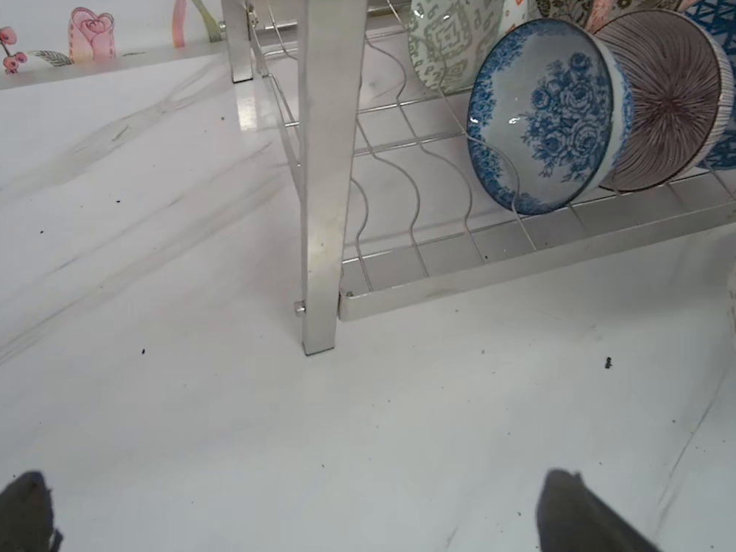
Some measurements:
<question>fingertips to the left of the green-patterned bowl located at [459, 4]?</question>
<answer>Yes.</answer>
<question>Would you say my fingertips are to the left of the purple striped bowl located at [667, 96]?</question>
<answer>Yes.</answer>
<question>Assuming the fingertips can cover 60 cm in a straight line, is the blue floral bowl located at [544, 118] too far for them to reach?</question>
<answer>No.</answer>
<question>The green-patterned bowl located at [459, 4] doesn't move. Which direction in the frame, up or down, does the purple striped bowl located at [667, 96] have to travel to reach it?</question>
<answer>Up.</answer>
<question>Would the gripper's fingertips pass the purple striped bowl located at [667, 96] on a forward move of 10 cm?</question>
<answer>No.</answer>
